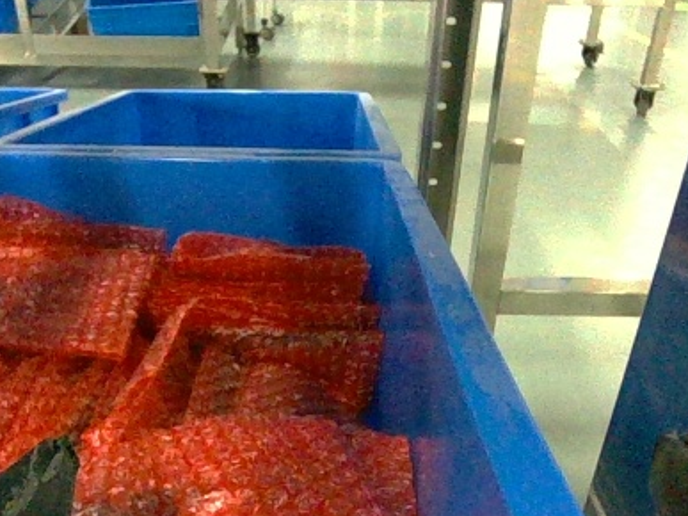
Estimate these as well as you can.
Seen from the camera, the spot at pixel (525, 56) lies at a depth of 0.79m.
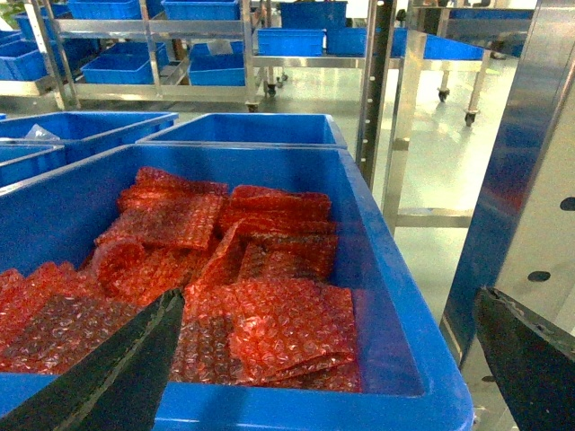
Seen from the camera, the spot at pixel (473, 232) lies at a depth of 0.25m.
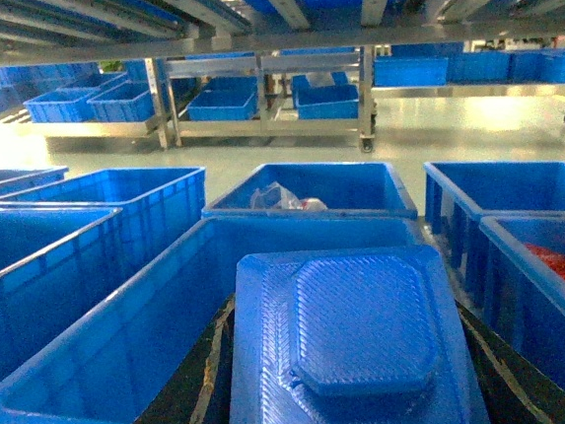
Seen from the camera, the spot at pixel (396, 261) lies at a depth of 0.07m.
